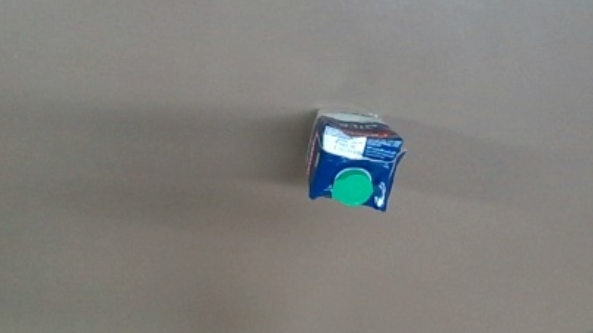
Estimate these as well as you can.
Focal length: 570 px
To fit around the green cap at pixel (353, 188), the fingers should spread 3.4 centimetres.
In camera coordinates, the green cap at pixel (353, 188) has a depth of 46.8 centimetres.
